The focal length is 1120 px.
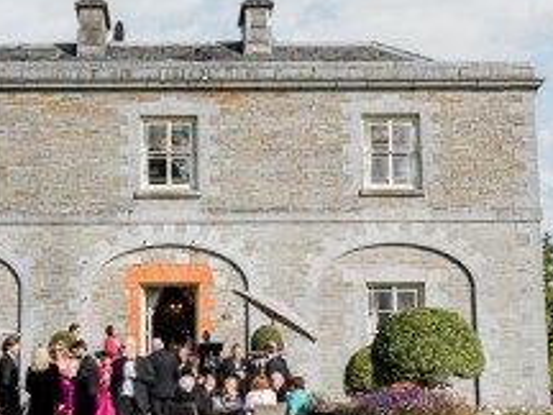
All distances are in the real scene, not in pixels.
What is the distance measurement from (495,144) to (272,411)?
9929mm

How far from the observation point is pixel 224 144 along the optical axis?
22.1 metres

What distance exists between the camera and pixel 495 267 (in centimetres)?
2205

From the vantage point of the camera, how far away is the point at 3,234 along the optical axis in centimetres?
2135

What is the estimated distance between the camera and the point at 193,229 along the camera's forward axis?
71.2 feet

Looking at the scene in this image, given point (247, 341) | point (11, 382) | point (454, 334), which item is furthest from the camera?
point (247, 341)

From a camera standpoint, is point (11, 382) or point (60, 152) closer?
point (11, 382)

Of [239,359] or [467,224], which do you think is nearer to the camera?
[239,359]

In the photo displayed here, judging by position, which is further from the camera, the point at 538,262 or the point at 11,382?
the point at 538,262

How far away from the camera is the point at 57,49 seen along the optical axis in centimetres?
2468

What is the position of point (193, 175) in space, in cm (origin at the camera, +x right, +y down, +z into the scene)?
(-165, -63, 2204)

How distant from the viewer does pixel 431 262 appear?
22068 millimetres

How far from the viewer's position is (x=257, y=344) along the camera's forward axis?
20181 mm

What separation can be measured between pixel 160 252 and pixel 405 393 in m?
13.1

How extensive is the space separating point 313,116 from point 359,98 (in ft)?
3.25

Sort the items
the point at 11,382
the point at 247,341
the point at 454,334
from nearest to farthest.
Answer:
the point at 11,382
the point at 454,334
the point at 247,341

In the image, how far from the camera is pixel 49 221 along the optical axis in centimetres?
2146

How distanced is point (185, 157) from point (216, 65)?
1.95 meters

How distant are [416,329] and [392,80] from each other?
6.81 m

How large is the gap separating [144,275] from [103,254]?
2.90 ft

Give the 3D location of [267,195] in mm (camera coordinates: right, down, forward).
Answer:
(-186, -227, 21951)

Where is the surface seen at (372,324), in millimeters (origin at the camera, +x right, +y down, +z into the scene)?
(1836, 2244, 21787)

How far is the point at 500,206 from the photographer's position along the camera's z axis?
22.2 m
